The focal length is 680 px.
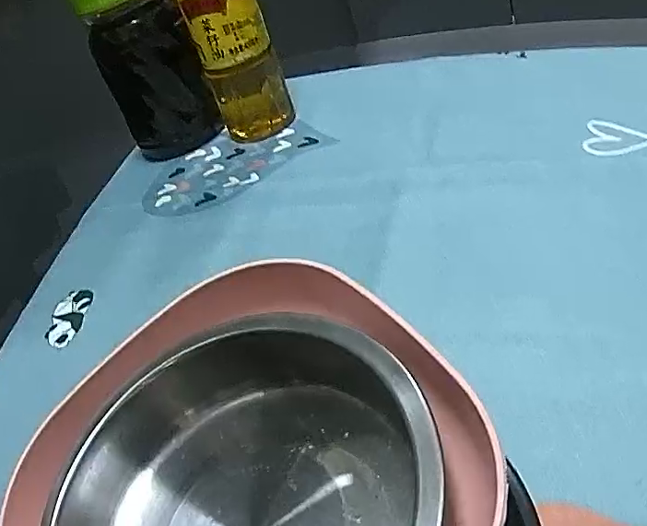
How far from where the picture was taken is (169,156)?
21.26 inches

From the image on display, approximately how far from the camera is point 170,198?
1.615 ft

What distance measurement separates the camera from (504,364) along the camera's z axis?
0.290 meters

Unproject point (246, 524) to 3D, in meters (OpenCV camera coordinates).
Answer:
(-0.020, 0.064, 0.161)

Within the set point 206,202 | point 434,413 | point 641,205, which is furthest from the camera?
point 206,202

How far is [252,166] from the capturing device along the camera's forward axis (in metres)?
0.488

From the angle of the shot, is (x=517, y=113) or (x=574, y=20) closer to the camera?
(x=517, y=113)

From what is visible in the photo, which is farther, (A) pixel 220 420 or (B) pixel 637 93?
(B) pixel 637 93

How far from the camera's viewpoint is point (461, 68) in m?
0.519

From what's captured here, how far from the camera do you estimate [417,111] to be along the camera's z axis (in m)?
0.481

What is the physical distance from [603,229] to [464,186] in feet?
0.298

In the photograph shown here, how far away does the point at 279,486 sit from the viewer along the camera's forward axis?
163 mm

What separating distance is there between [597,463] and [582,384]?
0.040 m

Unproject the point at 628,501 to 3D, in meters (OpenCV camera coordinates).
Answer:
(0.111, 0.086, 0.223)

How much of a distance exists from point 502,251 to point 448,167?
0.091 m

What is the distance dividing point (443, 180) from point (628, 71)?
18.2 centimetres

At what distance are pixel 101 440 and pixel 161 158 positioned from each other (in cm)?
39.5

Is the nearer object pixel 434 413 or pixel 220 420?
pixel 434 413

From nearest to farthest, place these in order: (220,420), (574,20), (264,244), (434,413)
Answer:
1. (434,413)
2. (220,420)
3. (264,244)
4. (574,20)

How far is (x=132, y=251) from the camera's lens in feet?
1.497

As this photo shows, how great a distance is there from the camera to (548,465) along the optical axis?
246 millimetres

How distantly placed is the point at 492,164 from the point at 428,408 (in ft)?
0.968

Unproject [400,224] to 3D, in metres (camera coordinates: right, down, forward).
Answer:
(0.043, -0.022, 0.387)
